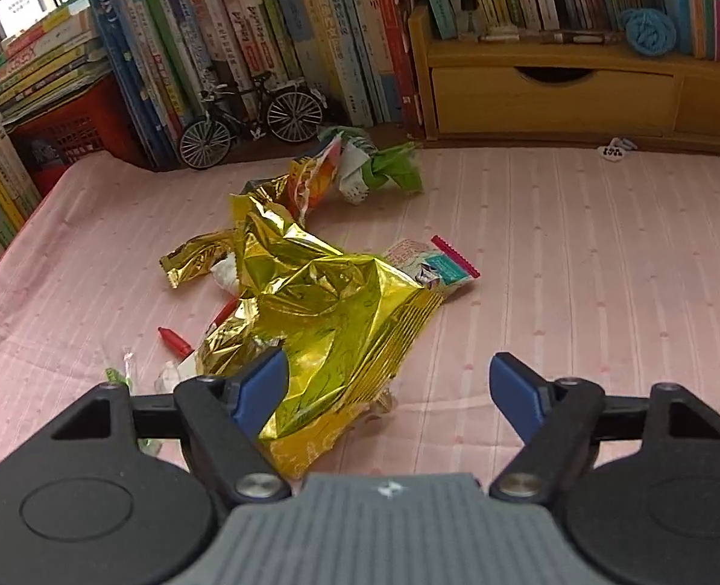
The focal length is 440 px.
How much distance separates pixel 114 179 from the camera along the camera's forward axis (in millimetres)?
494

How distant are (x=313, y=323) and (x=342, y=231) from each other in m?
0.14

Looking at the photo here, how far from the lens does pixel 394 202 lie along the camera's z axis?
0.38 meters

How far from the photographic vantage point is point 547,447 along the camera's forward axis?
6.7 centimetres

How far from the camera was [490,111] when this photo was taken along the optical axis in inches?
15.28

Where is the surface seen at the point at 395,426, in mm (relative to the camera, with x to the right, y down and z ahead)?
(20, 80, 261)

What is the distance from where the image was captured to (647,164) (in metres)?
0.34

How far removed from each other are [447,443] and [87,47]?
534mm

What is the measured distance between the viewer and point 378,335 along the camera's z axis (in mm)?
206

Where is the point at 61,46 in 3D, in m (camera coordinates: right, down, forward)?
(-0.371, -0.282, 0.395)

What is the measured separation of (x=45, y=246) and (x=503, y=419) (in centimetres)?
51.6

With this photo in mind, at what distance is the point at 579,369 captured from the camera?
0.25 metres

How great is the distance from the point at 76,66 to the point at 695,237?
0.65 m

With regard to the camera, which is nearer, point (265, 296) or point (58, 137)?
point (265, 296)

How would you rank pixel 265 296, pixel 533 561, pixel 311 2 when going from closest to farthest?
pixel 533 561 → pixel 265 296 → pixel 311 2

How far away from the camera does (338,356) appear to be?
229mm

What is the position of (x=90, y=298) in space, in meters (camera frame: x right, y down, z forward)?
(-0.274, 0.012, 0.398)

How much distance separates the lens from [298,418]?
0.22m

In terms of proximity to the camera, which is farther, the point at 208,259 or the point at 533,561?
the point at 208,259

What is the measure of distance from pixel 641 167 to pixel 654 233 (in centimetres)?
8.5

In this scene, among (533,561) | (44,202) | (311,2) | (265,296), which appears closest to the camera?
(533,561)

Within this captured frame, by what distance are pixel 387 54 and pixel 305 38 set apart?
95 millimetres

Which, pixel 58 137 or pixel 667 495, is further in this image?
pixel 58 137
